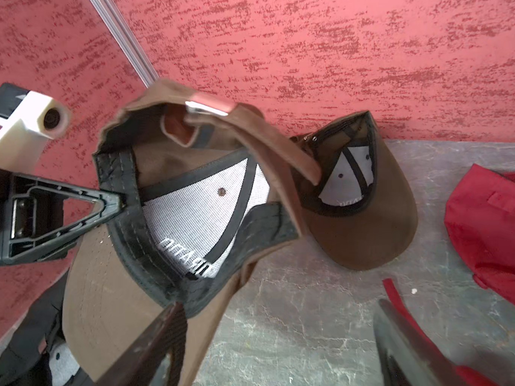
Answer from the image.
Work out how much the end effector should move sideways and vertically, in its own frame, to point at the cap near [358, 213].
Right: 0.122 m, down: 0.139 m.

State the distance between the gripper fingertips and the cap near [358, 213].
0.320 m.

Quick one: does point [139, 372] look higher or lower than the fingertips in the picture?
Lower.

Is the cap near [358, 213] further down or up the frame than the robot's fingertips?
Up.

